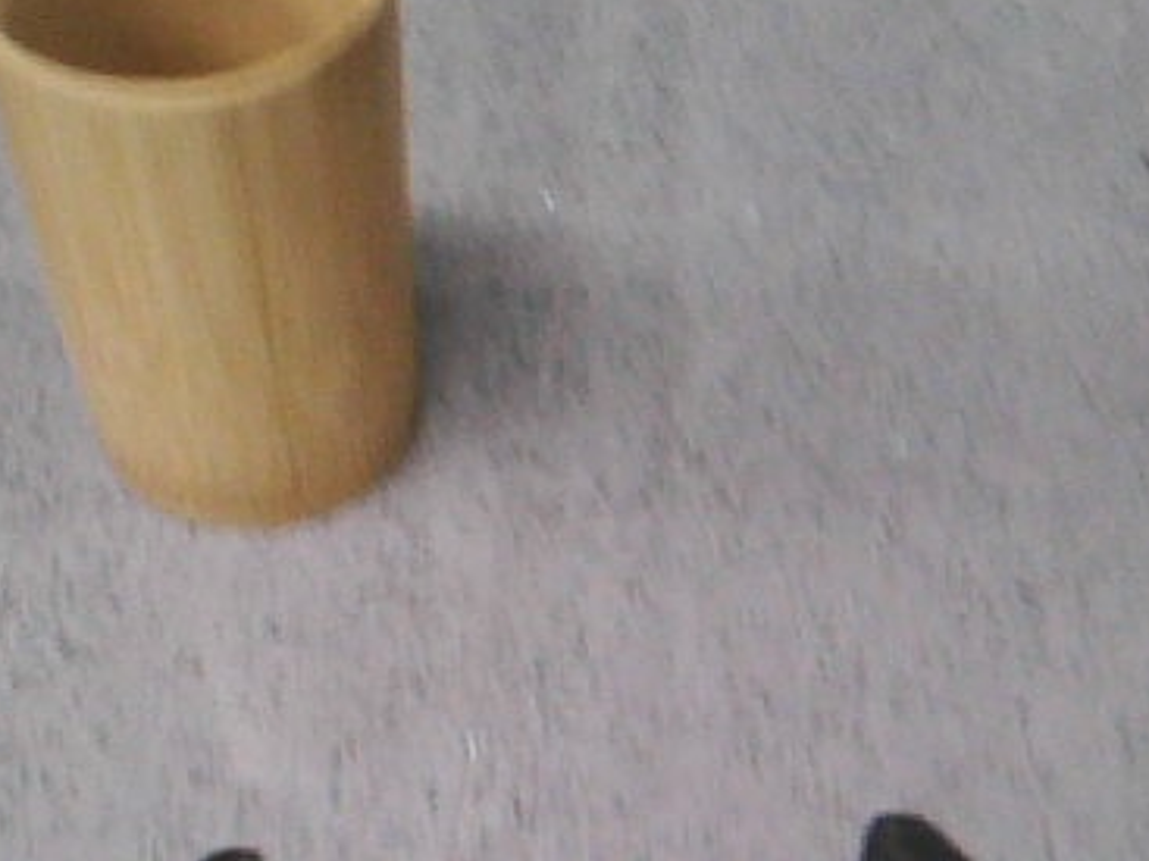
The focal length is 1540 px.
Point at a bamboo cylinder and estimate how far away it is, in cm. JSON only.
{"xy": [176, 1], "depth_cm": 31.9}
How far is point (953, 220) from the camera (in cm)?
43.7
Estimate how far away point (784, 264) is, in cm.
42.3
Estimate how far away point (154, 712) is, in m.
0.33
